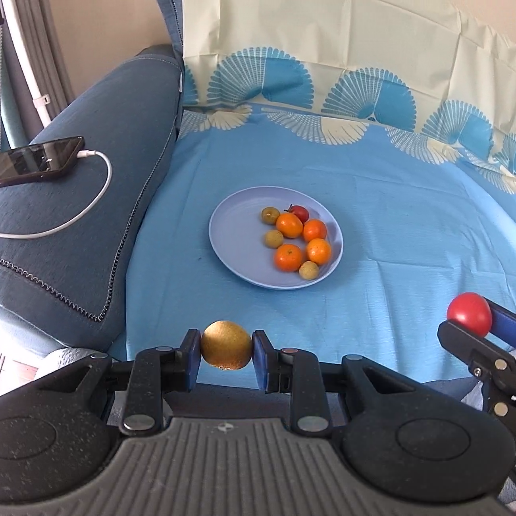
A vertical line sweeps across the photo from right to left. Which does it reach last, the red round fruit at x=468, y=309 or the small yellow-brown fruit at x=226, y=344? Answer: the small yellow-brown fruit
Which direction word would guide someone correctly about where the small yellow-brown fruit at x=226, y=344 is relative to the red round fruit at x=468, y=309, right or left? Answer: left
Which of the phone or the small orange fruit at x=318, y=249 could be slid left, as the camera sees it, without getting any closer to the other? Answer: the phone
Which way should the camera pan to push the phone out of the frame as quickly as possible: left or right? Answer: right
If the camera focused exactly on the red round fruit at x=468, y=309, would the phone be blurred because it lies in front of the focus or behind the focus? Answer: behind the focus
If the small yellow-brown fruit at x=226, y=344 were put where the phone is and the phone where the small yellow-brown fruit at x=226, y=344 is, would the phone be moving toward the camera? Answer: yes
